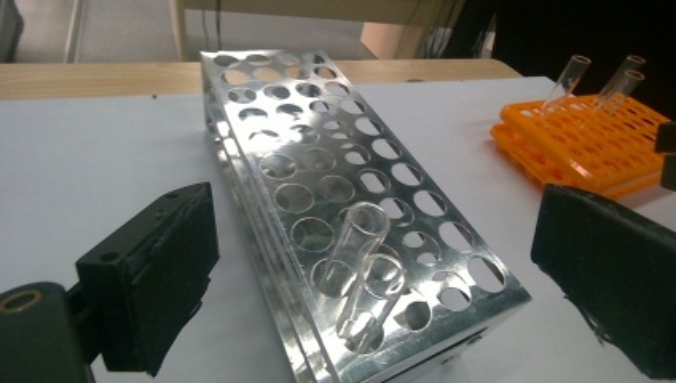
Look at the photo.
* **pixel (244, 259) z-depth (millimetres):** 225
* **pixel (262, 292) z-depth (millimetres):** 211
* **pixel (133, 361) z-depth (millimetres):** 61
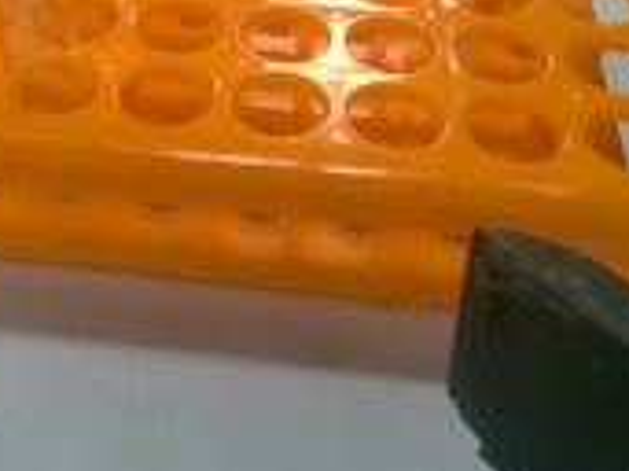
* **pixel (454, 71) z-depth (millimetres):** 175
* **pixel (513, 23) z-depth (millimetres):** 188
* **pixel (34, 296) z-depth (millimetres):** 179
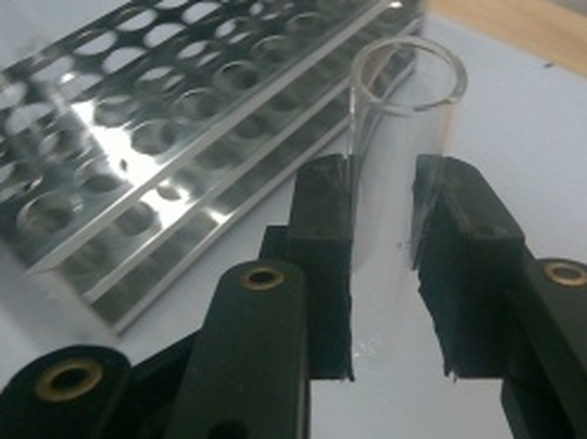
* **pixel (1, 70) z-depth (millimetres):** 224
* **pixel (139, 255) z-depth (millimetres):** 217
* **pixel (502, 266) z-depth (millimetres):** 75
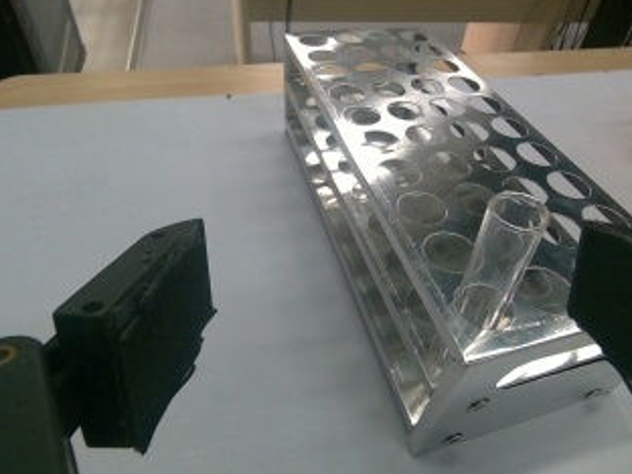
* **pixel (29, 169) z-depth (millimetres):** 292
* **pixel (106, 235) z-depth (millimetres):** 252
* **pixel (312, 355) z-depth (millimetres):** 202
